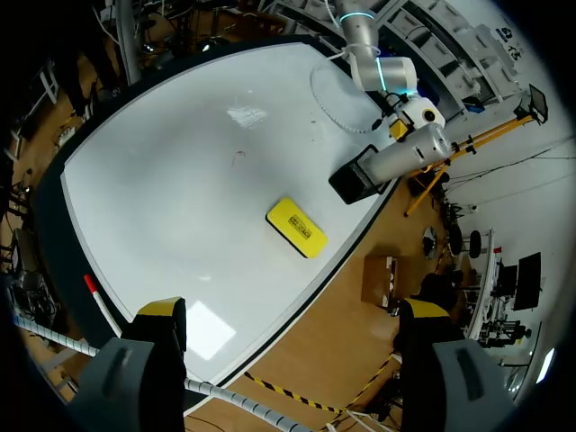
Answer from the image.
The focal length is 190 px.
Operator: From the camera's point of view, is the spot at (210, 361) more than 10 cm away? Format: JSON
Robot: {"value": true}
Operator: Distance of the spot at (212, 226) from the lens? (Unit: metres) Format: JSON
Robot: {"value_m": 0.292}
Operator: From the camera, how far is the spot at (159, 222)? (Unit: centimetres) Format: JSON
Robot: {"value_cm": 26.0}
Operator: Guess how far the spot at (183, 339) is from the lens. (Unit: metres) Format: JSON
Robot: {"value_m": 0.065}
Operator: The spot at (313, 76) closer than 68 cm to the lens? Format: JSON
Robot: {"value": true}
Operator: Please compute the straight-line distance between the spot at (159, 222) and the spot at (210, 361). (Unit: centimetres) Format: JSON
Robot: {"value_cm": 25.5}
